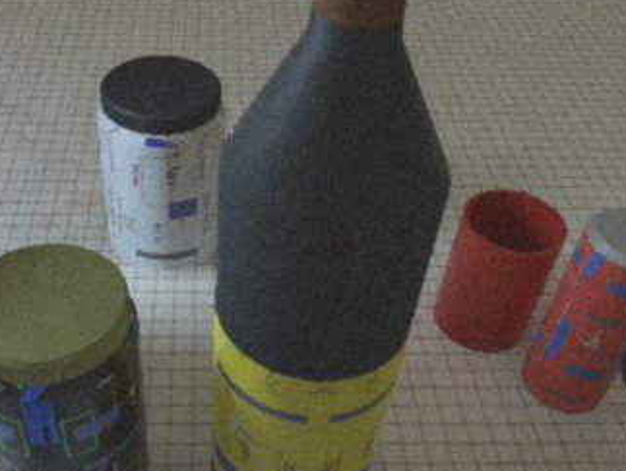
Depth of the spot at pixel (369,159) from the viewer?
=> 0.263 metres
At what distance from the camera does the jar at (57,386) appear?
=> 0.326 metres
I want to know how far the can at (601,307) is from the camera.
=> 0.452 metres
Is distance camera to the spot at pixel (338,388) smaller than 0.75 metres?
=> yep
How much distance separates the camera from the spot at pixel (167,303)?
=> 0.551 metres
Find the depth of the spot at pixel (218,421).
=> 0.381 metres
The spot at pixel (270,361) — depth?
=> 0.317 metres
